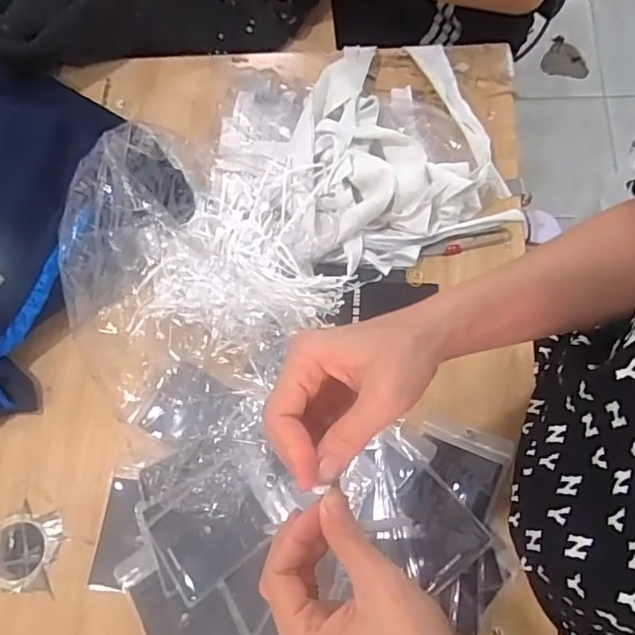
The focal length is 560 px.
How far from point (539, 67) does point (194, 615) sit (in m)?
1.650

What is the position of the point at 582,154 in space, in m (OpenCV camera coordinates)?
(0.712, -0.432, 1.505)

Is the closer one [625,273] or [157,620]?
[625,273]

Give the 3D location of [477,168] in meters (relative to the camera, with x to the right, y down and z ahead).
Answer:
(0.169, -0.153, 0.593)

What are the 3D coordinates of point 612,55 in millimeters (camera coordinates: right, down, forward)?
(834, -732, 1603)

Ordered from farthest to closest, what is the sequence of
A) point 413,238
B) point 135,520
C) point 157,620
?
point 413,238
point 135,520
point 157,620

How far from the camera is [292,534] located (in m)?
0.281

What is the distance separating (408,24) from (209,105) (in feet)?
1.009

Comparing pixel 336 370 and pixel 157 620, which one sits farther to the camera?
pixel 157 620

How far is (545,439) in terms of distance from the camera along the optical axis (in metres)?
0.410

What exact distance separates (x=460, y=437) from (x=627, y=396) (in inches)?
9.88

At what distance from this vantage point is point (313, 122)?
24.00 inches

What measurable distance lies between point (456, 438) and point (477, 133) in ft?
1.124

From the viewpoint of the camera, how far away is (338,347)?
0.292m

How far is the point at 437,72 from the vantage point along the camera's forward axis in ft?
2.254

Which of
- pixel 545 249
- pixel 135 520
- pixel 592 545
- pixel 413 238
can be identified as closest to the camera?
pixel 592 545

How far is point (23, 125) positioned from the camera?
62.5 centimetres

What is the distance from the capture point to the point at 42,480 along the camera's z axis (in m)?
0.564

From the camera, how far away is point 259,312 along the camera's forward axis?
1.880 ft

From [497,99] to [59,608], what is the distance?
708mm

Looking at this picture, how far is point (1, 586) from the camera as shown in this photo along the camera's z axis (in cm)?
52.3

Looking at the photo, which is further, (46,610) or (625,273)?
(46,610)

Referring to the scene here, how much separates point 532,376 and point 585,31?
1.486 metres
